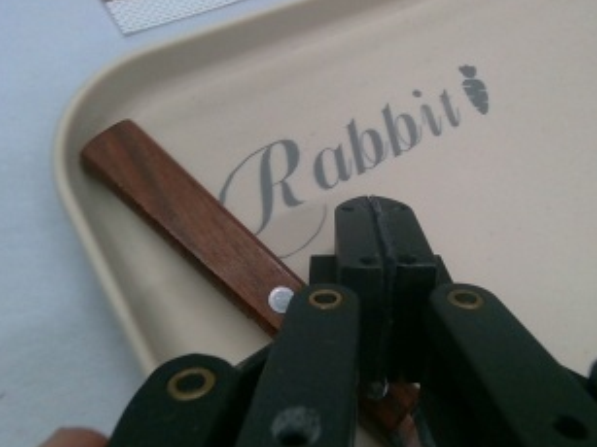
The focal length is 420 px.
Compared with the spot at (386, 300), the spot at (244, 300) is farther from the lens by 0.02 m.
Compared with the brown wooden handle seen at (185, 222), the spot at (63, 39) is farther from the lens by 0.03 m.
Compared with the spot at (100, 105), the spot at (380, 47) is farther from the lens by 0.03 m.
